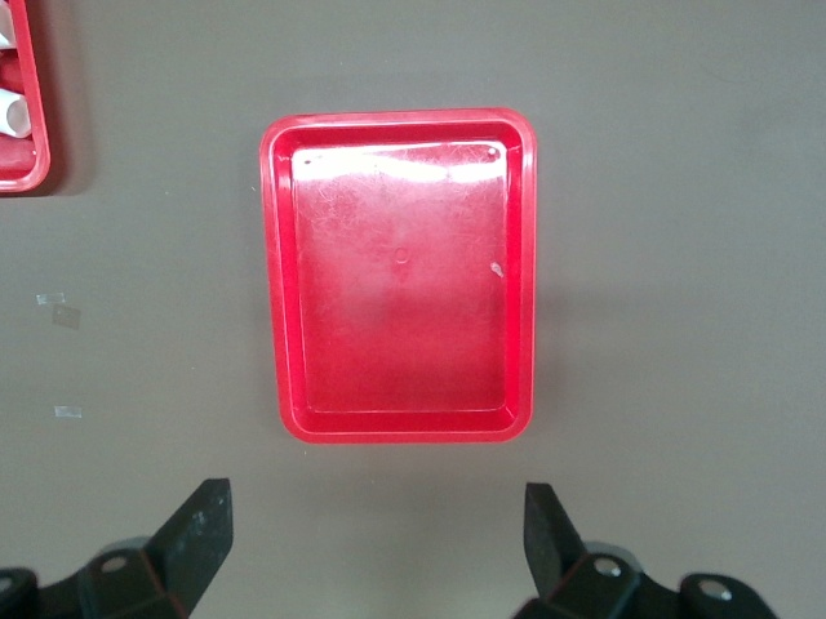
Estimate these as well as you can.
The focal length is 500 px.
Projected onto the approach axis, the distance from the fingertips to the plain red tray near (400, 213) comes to 14.3 in.
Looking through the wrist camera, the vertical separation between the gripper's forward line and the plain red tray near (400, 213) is 4.7 in up.
